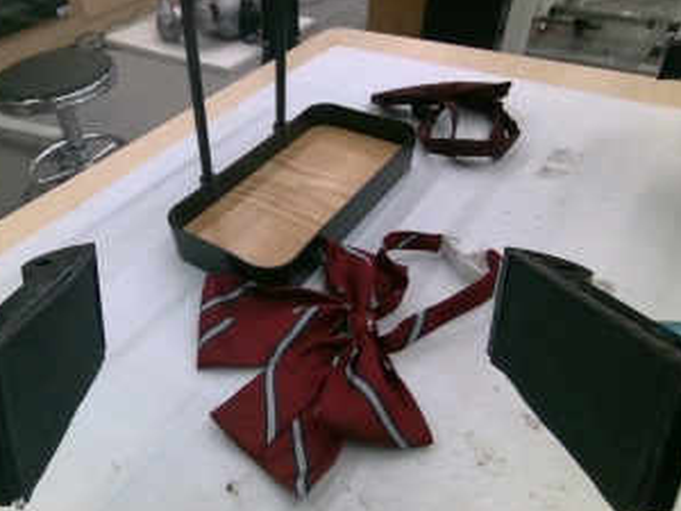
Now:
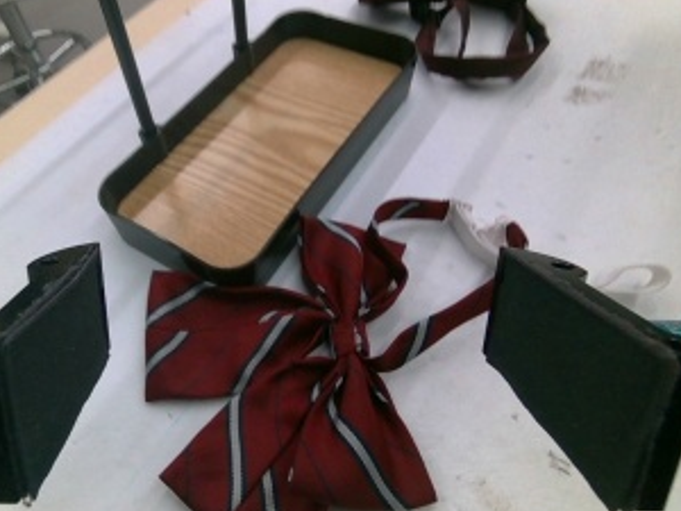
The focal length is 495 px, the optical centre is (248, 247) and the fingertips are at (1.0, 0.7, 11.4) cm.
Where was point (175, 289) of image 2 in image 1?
[225, 288]
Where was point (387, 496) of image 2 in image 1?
[394, 434]
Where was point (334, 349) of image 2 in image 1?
[351, 330]
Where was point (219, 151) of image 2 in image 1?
[260, 197]
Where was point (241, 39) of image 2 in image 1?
[281, 119]
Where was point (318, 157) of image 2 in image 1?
[338, 204]
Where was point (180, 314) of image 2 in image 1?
[227, 305]
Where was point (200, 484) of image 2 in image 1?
[242, 424]
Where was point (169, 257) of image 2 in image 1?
[218, 268]
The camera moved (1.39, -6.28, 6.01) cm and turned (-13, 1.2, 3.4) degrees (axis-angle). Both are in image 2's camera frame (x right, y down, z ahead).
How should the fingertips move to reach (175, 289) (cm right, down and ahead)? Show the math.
Match in image 1: (225, 288)
Lens distortion: small
Corrected for the turn = (225, 288) rotated by (13, -1.2, -3.4) degrees = (214, 177)
Shift in y = 177 - 289 = -112 px
Pixels from centre = 177 - 247 = -70 px
Depth = (focal length * move down - pixels from centre * move ahead) / shift = (495 * (-6.28) - (-70) * 6.01) / (-112) = (-3108.6 - (-420.7)) / (-112) = -2687.9 / (-112) = 24.0 cm
Right of the camera = (x - centre x) * depth / focal length = (175 - 248) * 24.0 / 495 = -3.5 cm
Down from the camera = (y - centre y) * depth / focal length = (289 - 247) * 24.0 / 495 = 2.0 cm
From the fingertips = (right, down, depth) - fingertips = (-3.5, 2.0, 24.0) - (1.0, 0.7, 11.4) = (-4.5, 1.3, 12.6) cm
Between the fingers? no
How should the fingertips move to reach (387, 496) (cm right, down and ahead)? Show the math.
Match in image 1: (394, 434)
Lens distortion: small
Corrected for the turn = (394, 434) rotated by (13, -1.2, -3.4) degrees = (382, 305)
Shift in y = 305 - 496 = -191 px
Pixels from centre = 305 - 247 = 58 px
Depth = (focal length * move down - pixels from centre * move ahead) / shift = (495 * (-6.28) - 58 * 6.01) / (-191) = (-3108.6 - 348.58) / (-191) = -3457.18 / (-191) = 18.1 cm
Right of the camera = (x - centre x) * depth / focal length = (387 - 248) * 18.1 / 495 = 5.1 cm
Down from the camera = (y - centre y) * depth / focal length = (496 - 247) * 18.1 / 495 = 9.1 cm
From the fingertips = (right, down, depth) - fingertips = (5.1, 9.1, 18.1) - (1.0, 0.7, 11.4) = (4.1, 8.4, 6.7) cm
Between the fingers? no
